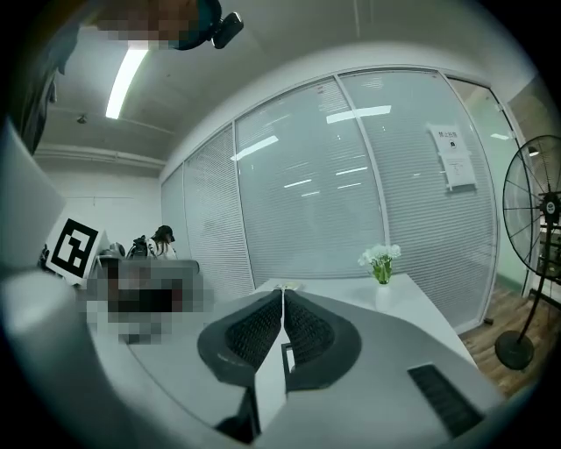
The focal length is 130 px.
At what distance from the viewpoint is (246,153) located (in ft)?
3.682

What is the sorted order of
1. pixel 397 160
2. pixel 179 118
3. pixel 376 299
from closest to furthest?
pixel 376 299
pixel 397 160
pixel 179 118

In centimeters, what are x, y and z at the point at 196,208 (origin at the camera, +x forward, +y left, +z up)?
(148.1, 106.2, 20.0)

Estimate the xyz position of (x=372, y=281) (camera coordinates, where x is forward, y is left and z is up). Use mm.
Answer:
(689, -556, -351)

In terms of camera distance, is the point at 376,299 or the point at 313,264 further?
the point at 313,264

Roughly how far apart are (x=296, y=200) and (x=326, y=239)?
34.9 cm

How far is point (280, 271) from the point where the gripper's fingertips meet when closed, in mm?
980

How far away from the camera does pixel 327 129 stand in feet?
2.662

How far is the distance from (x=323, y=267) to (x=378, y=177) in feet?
2.285

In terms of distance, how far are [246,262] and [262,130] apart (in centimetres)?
122.0

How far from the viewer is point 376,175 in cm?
69.9

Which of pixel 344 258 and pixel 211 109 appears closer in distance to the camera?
pixel 344 258

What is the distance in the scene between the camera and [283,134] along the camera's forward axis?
0.958 metres

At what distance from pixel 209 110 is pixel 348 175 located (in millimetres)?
2019

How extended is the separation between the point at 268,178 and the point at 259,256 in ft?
2.158

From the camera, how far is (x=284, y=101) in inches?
36.93

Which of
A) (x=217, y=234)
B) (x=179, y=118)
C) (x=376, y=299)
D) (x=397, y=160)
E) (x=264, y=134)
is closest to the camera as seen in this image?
(x=376, y=299)

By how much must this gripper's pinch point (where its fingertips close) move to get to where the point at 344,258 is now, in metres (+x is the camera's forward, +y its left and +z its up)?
(0.712, -0.426, -0.173)

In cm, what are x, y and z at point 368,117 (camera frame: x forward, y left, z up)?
(67.9, -61.0, 75.5)

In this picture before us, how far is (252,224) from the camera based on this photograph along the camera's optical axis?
1123 mm

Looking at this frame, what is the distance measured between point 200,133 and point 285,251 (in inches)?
75.62

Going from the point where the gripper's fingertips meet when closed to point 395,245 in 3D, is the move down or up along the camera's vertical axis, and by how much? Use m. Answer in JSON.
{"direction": "down", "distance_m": 0.030}

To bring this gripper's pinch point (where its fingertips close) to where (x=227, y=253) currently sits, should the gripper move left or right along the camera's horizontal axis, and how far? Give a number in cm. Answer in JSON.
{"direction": "left", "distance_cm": 54.8}

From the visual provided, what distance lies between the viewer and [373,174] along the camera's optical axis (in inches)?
27.91

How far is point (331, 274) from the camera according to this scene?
0.860m

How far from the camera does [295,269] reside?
0.975 meters

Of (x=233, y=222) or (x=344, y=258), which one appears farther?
(x=233, y=222)
